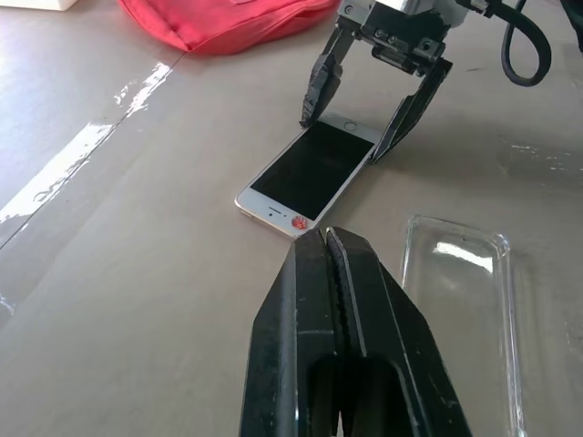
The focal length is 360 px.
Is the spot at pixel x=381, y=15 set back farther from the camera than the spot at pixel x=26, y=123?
nope
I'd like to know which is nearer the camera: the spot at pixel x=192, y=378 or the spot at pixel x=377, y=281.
the spot at pixel x=377, y=281
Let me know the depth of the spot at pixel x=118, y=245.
217 mm
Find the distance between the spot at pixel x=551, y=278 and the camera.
208 mm
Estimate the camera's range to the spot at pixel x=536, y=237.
225 mm
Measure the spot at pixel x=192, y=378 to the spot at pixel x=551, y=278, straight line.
207 mm
